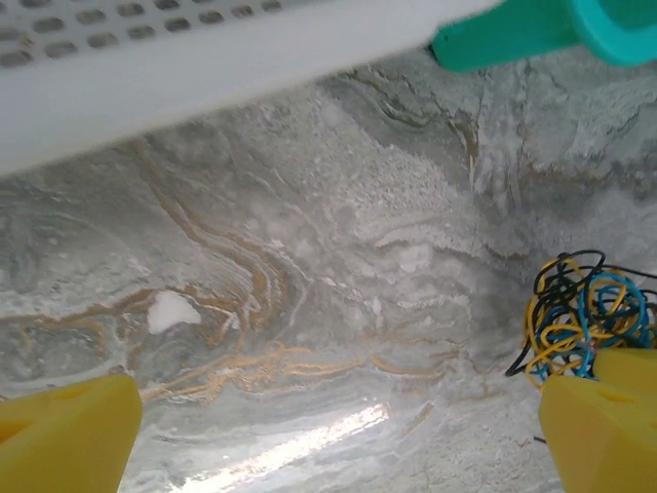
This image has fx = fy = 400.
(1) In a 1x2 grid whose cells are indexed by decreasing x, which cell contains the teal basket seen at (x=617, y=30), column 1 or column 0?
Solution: column 0
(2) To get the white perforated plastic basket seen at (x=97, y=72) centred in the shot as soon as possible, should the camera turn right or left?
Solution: left
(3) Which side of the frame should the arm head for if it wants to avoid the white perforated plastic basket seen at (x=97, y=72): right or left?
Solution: right
